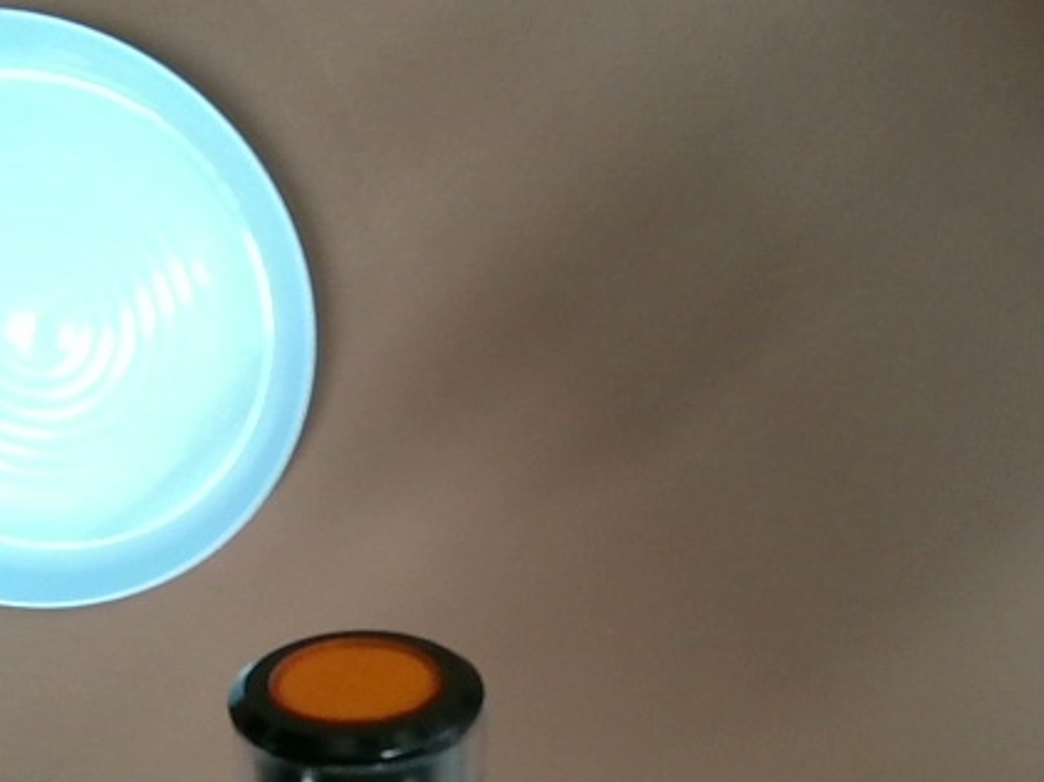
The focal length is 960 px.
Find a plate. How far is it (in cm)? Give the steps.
Location: (11, 313)
Opposite edges: (9, 11), (9, 605)
Size in the image = 605 - 11 = 594 px
True size ≈ 18.5 cm
Depth = focal length * true size / size in the image = 960 * 18.5 / 594 = 29.9 cm
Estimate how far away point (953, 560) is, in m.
0.371
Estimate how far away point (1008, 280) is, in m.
0.340
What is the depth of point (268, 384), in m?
0.319
